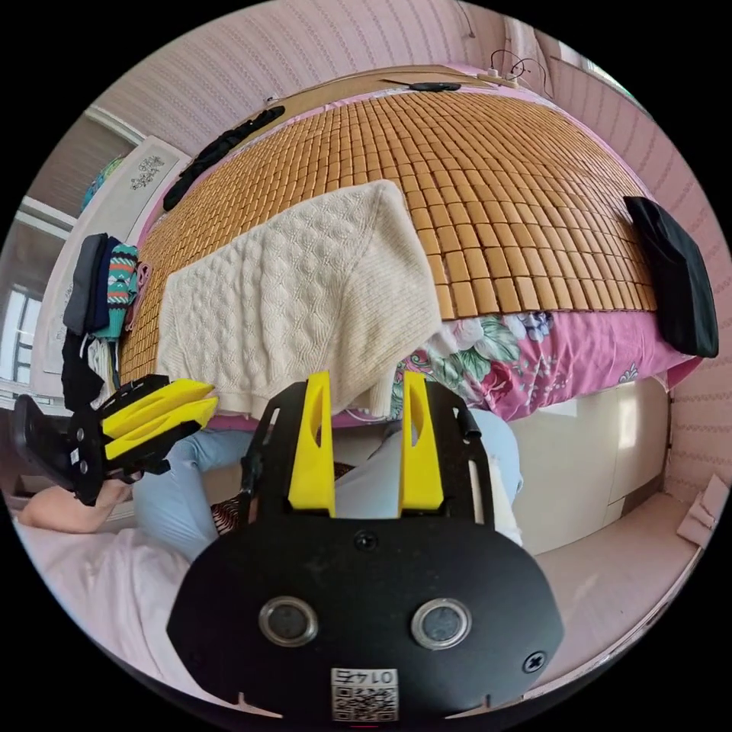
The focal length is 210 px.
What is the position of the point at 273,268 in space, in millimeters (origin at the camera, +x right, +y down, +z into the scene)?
(-105, -118, 206)

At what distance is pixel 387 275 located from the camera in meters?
0.176

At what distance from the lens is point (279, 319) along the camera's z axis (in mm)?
215

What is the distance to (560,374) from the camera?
16.2 centimetres

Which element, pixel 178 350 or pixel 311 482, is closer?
pixel 311 482

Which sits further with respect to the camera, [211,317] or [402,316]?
[211,317]

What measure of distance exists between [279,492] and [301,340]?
0.171 meters

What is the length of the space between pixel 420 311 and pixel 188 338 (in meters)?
0.338

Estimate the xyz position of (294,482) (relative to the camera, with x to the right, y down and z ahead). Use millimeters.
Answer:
(-24, 35, 63)

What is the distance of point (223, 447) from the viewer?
1.610 feet

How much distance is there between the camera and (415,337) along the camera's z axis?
6.85 inches

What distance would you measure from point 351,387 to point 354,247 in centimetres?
13.0

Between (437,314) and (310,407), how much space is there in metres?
0.136

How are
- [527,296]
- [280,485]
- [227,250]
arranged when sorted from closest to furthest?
[280,485] < [527,296] < [227,250]

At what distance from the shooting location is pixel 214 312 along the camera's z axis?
0.806 feet

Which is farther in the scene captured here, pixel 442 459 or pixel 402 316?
pixel 402 316

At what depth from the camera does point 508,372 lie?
0.174m

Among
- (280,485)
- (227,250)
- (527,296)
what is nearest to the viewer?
(280,485)

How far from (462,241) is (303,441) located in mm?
235

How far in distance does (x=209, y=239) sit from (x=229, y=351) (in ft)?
1.083

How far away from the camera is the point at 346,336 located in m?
0.189

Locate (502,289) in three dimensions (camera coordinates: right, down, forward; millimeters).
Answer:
(130, -83, 173)

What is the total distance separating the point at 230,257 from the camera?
0.231 meters
